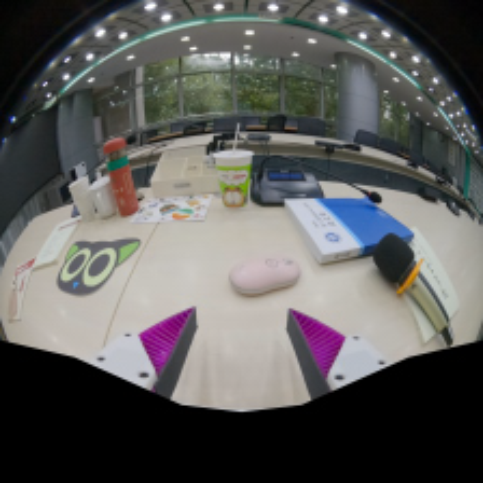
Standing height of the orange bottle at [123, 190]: 207 mm
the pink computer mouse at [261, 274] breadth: 49 mm
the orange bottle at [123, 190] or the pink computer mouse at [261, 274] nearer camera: The pink computer mouse
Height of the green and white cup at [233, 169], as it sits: 132 mm
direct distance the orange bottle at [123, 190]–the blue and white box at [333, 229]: 507 mm
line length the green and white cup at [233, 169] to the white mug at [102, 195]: 376 mm
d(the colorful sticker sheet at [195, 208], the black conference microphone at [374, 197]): 481 mm
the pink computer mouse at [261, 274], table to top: 31 mm
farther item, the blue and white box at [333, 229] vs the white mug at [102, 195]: The white mug
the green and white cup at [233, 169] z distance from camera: 377 mm
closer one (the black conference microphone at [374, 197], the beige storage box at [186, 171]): The black conference microphone
